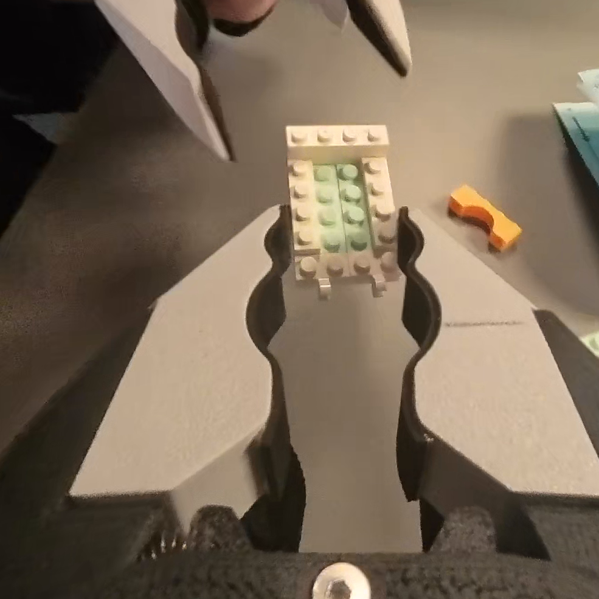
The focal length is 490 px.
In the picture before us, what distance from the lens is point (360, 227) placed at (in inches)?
5.88

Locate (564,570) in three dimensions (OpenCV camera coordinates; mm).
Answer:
(31, 30, 56)

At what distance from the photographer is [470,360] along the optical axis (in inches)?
3.22

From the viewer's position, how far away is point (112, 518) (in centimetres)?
6.7

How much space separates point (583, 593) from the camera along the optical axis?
0.05 meters

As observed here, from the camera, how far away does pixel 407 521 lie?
6.31 inches

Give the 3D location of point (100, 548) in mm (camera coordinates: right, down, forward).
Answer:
(-23, 29, 64)

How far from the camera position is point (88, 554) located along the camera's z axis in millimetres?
63

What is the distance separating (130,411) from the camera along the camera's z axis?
0.08 m

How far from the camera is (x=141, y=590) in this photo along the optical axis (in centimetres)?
5.6

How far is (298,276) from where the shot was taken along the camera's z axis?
0.14 m
